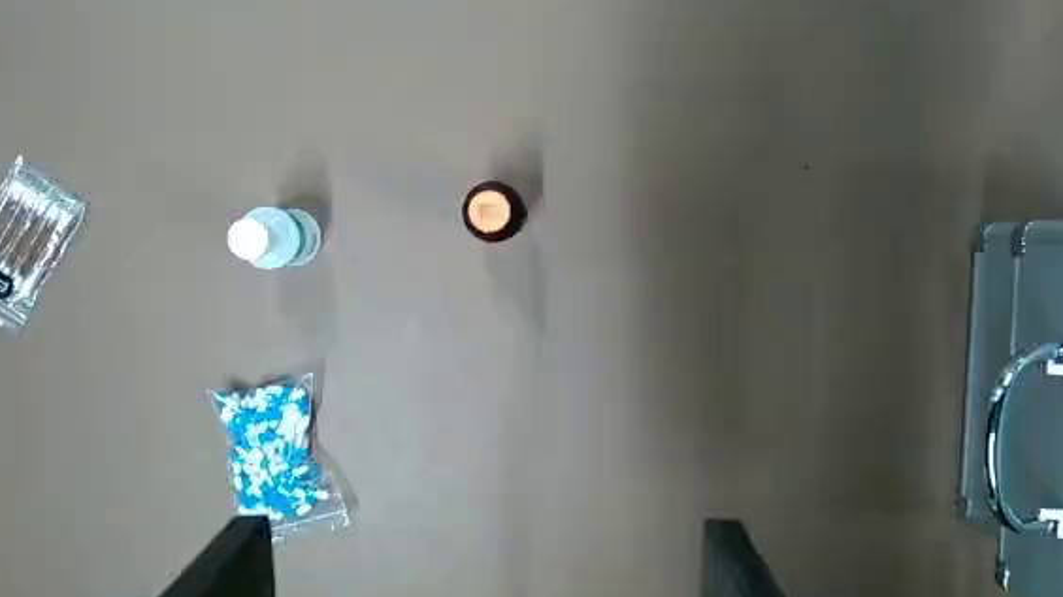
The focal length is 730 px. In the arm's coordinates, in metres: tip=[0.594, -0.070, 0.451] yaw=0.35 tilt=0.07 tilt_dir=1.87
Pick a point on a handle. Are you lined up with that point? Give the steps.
Handle: pixel (1058, 356)
Spot straight below the gripper: (528, 320)
Error right in the image ≈ 0.311 m
Error up in the image ≈ -0.004 m
Image right, in the arm's axes = (cos(yaw), sin(yaw)) = (cos(0.35), sin(0.35)) = (0.939, 0.343)
Image up, in the arm's axes = (-sin(yaw), cos(yaw)) = (-0.343, 0.939)
Move = error right · image right + error up · image up = 0.311 · (0.939, 0.343) + (-0.004) · (-0.343, 0.939) = (0.293, 0.103) m
Goal = tip + move = (0.594, -0.070) + (0.293, 0.103) = (0.887, 0.033) m
Length of the move = √(0.293² + 0.103²) = 0.311 m
Lined up (within 0.02 m)? 0.311 ≥ 0.02, so no
